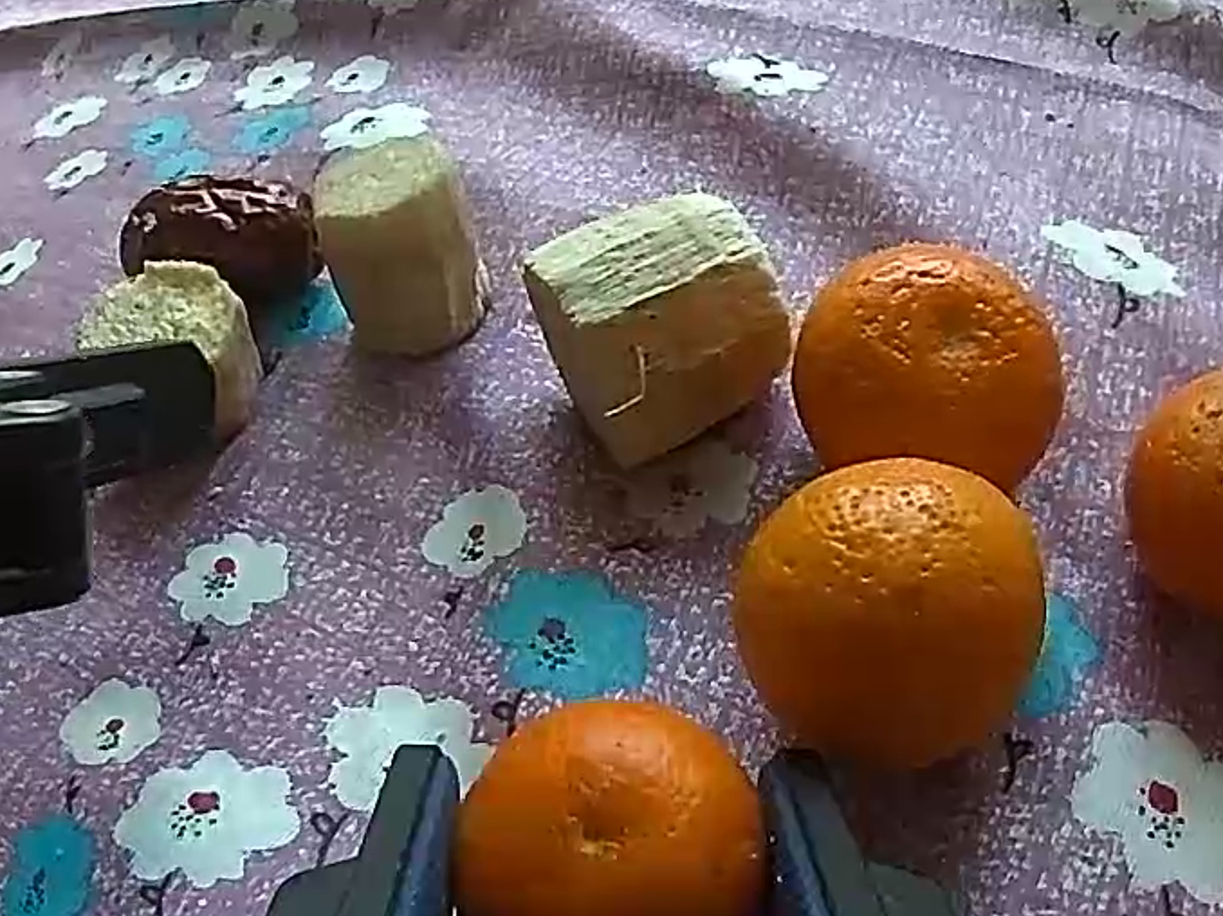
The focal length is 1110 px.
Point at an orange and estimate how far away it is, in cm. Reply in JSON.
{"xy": [888, 601], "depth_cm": 11.0}
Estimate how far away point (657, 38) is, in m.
0.228
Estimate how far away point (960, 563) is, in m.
0.110
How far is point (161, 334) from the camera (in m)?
0.179
